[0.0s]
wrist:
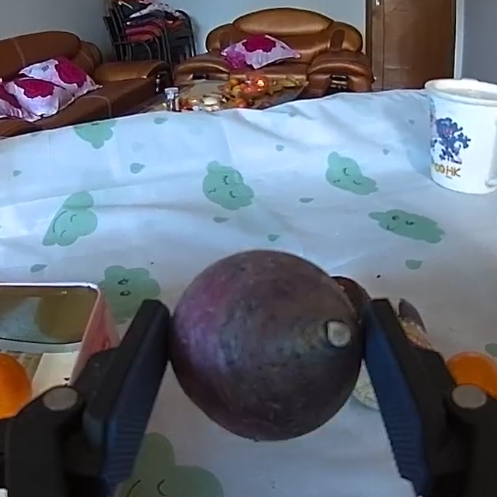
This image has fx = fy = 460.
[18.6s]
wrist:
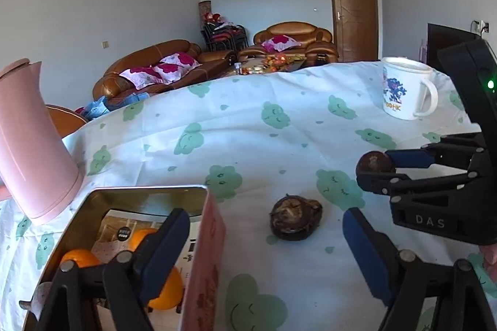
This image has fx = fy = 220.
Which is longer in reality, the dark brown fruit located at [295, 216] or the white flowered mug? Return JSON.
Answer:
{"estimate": "white flowered mug"}
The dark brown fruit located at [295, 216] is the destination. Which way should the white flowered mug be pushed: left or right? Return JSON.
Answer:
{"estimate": "left"}
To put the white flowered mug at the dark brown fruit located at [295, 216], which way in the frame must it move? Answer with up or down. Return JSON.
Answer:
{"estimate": "down"}
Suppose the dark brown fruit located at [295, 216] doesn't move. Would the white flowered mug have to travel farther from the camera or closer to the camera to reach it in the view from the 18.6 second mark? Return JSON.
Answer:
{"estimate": "closer"}
